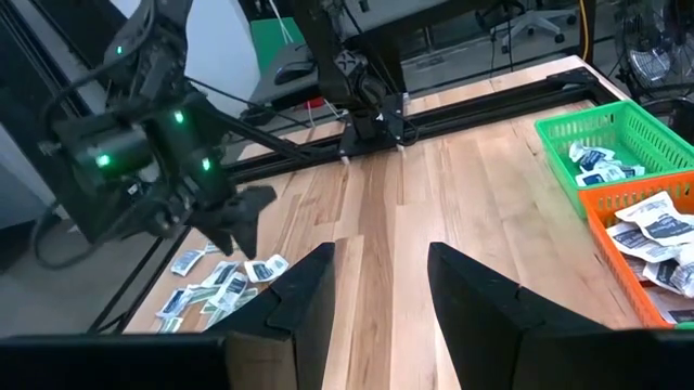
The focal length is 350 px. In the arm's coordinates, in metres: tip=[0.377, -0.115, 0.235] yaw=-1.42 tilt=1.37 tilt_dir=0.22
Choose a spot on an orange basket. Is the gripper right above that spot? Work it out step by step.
Orange basket: at (654, 241)
Going straight down, the gripper lands: below the picture
Offset right in the picture ≈ 0.200 m
Offset up in the picture ≈ 0.152 m
Picture right, in the arm's axes = (cos(yaw), sin(yaw)) = (cos(-1.42), sin(-1.42)) = (0.150, -0.989)
Picture up, in the arm's axes = (-sin(yaw), cos(yaw)) = (0.989, 0.150)
Move = offset right * picture right + offset up * picture up = 0.200 * (0.150, -0.989) + 0.152 * (0.989, 0.150) = (0.180, -0.175) m
Goal = tip + move = (0.377, -0.115) + (0.180, -0.175) = (0.557, -0.290) m
Length of the move = sqrt(0.180^2 + (-0.175)^2) = 0.251 m
Lined up (within 0.02 m)? 0.251 >= 0.02, so no
